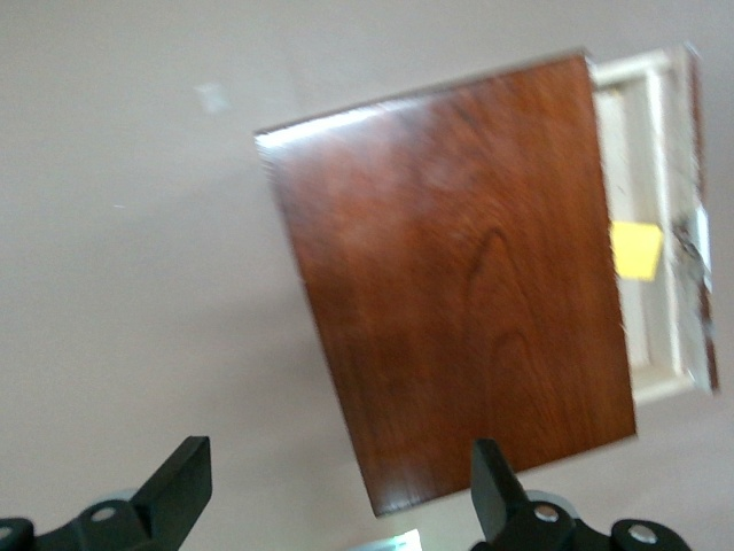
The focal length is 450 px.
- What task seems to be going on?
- Opening or closing a wooden box
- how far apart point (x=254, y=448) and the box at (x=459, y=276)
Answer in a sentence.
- In the real scene, point (x=254, y=448) and the box at (x=459, y=276) are separated by 40.2 centimeters, point to point.
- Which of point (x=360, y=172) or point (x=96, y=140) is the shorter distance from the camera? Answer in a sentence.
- Comparing point (x=360, y=172) with point (x=96, y=140), the nearer to the camera is point (x=360, y=172).
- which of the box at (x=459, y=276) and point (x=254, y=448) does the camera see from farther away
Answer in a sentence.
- Given the box at (x=459, y=276) and point (x=254, y=448), the farther one from the lens is point (x=254, y=448).
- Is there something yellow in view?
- Yes, there is something yellow in view.
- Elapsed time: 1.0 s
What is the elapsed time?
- The elapsed time is 1.0 s.
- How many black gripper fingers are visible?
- There are two black gripper fingers.
